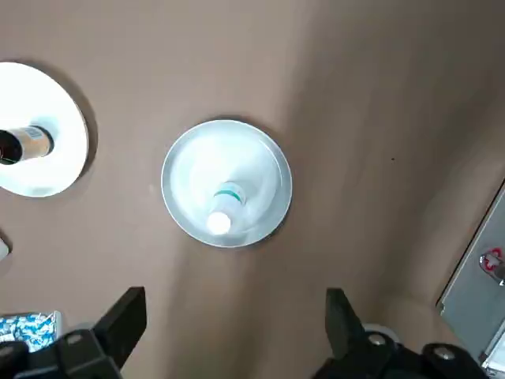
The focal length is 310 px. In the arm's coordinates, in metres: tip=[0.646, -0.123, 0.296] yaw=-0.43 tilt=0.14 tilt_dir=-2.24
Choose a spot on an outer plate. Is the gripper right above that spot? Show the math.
Outer plate: at (218, 151)
Going straight down, the gripper lands at: (258, 175)
Error right in the picture ≈ -0.056 m
Error up in the picture ≈ 0.034 m
Picture right, in the arm's axes = (cos(yaw), sin(yaw)) = (cos(-0.43), sin(-0.43)) = (0.909, -0.417)
Picture up, in the arm's axes = (-sin(yaw), cos(yaw)) = (0.417, 0.909)
Move = error right · picture right + error up · picture up = -0.056 · (0.909, -0.417) + 0.034 · (0.417, 0.909) = (-0.037, 0.054) m
New position = tip + move = (0.646, -0.123) + (-0.037, 0.054) = (0.609, -0.069) m
Length of the move = √((-0.037)² + 0.054²) = 0.065 m
Lined up (within 0.02 m)? 0.065 ≥ 0.02, so no
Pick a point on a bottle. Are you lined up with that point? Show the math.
Bottle: at (21, 144)
Going straight down, the gripper lands at: (258, 175)
Error right in the picture ≈ -0.299 m
Error up in the picture ≈ 0.052 m
Picture right, in the arm's axes = (cos(yaw), sin(yaw)) = (cos(-0.43), sin(-0.43)) = (0.909, -0.417)
Picture up, in the arm's axes = (-sin(yaw), cos(yaw)) = (0.417, 0.909)
Move = error right · picture right + error up · picture up = -0.299 · (0.909, -0.417) + 0.052 · (0.417, 0.909) = (-0.250, 0.172) m
New position = tip + move = (0.646, -0.123) + (-0.250, 0.172) = (0.396, 0.049) m
Length of the move = √((-0.250)² + 0.172²) = 0.303 m
Lined up (within 0.02 m)? 0.303 ≥ 0.02, so no
